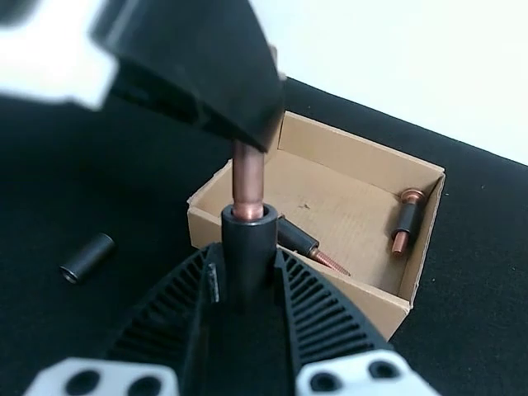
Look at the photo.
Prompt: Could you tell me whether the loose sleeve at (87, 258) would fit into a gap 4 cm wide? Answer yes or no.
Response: Yes.

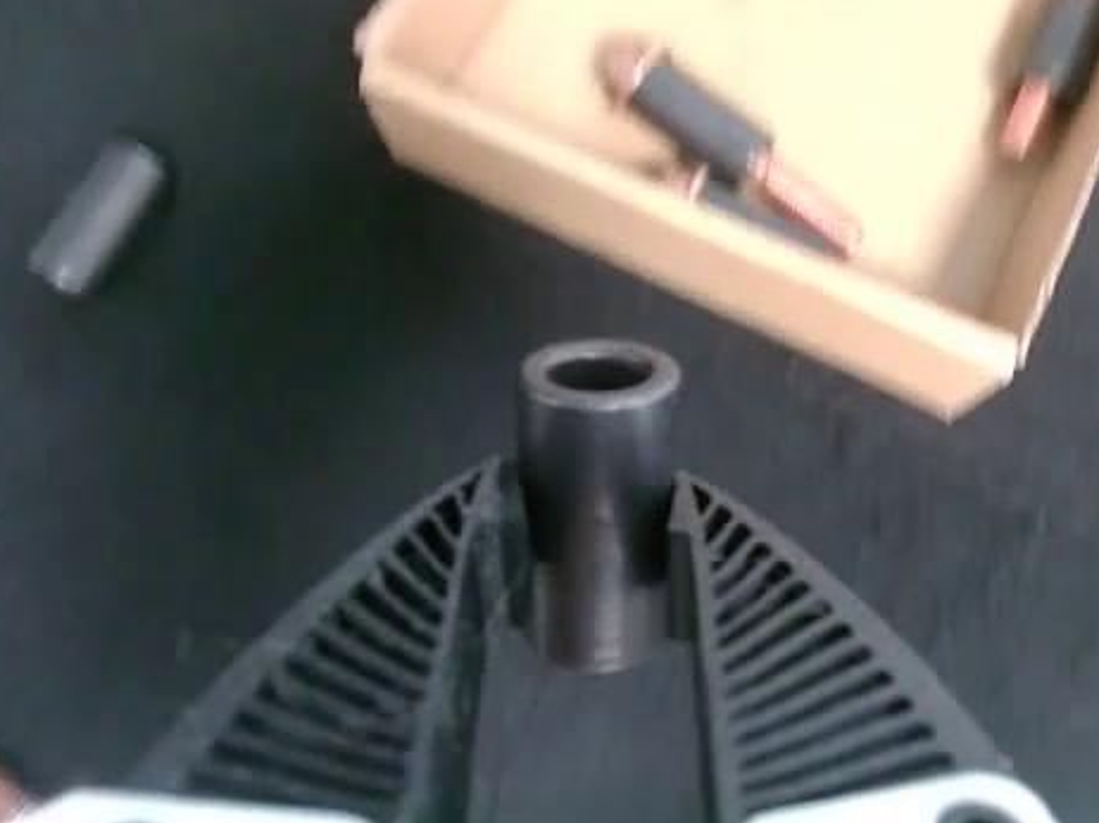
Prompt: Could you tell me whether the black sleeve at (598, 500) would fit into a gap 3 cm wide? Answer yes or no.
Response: Yes.

